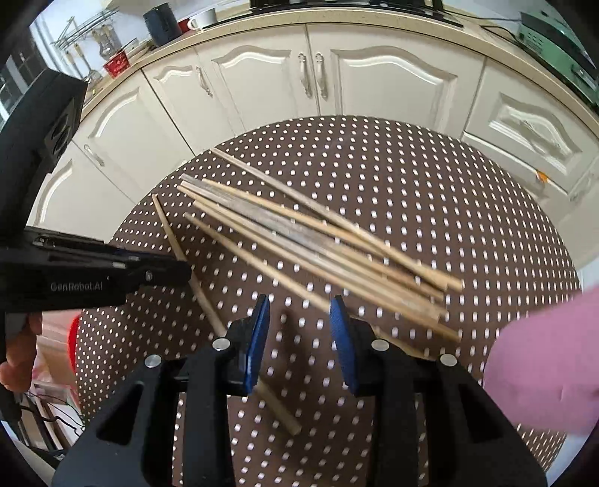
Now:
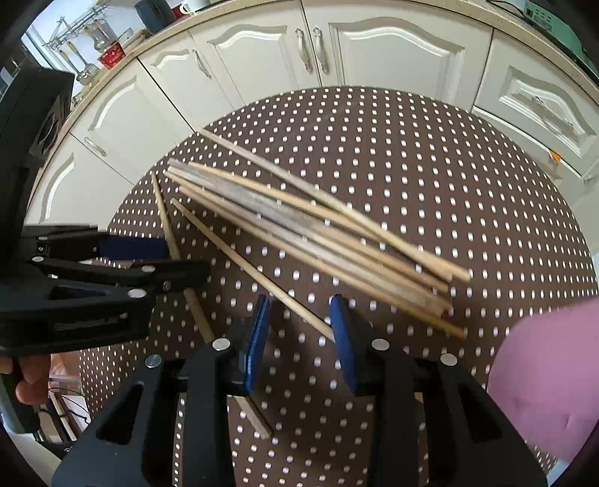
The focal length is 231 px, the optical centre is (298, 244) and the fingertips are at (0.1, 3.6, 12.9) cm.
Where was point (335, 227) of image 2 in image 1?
[344, 244]
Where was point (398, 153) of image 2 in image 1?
[398, 180]
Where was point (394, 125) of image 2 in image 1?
[394, 154]
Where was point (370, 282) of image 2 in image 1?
[376, 292]
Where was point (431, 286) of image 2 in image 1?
[429, 294]
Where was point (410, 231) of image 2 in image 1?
[410, 248]
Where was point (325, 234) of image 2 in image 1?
[335, 250]
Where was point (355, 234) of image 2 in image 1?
[361, 250]
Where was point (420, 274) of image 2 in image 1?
[419, 284]
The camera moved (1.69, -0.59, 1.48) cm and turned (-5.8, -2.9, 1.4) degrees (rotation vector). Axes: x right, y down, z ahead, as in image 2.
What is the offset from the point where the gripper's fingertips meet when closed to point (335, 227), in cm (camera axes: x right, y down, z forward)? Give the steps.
Same point in image 1: (344, 244)
Lens distortion: small
Corrected for the turn = (344, 244) rotated by (5.8, 2.9, -1.4) degrees = (356, 219)
Parallax in x = 356 - 335 = 21 px
Pixels from centre = 356 - 298 = 58 px
Depth = (focal length * move right - pixels from centre * move ahead) / parallax = (231 * 1.69 - 58 * 1.48) / 21 = (390.39 - 85.84) / 21 = 304.55 / 21 = 14.5 cm
Right of the camera = (x - centre x) * depth / focal length = (335 - 298) * 14.5 / 231 = 2.3 cm
Down from the camera = (y - centre y) * depth / focal length = (227 - 244) * 14.5 / 231 = -1.1 cm
From the fingertips = (right, down, depth) - fingertips = (2.3, -1.1, 14.5) - (0.1, 3.6, 12.9) = (2.2, -4.7, 1.6) cm
Between the fingers? no
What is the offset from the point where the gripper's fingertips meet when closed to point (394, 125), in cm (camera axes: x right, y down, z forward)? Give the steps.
Same point in image 1: (394, 154)
Lens distortion: too large to triangulate
Estimated depth ≈ 15.6 cm
Right of the camera ≈ 7.7 cm
Down from the camera ≈ -9.5 cm
From the fingertips = (right, down, depth) - fingertips = (7.7, -9.5, 15.6) - (0.1, 3.6, 12.9) = (7.6, -13.1, 2.7) cm
Between the fingers? no
